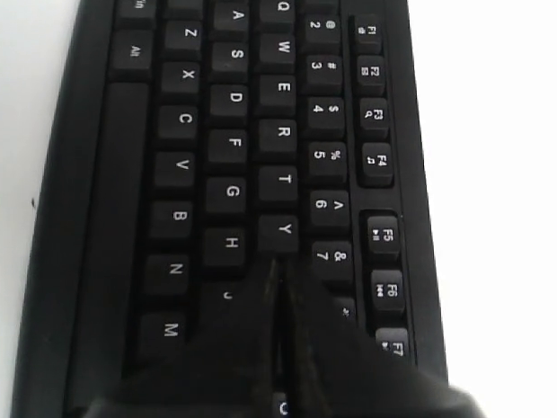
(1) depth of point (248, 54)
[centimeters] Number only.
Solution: 17.8
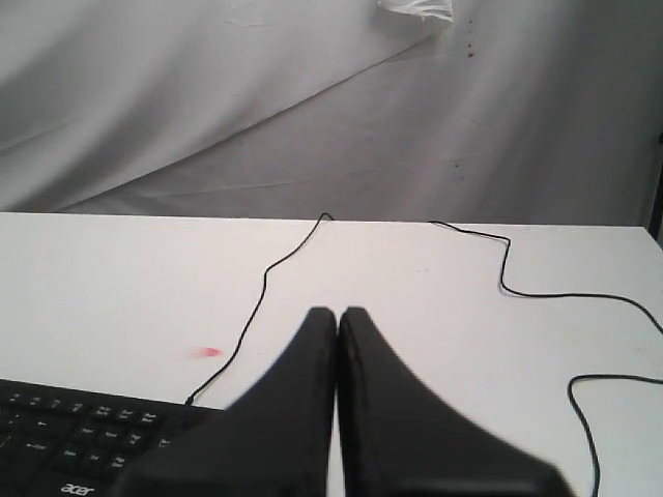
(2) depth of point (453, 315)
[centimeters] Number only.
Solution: 52.3
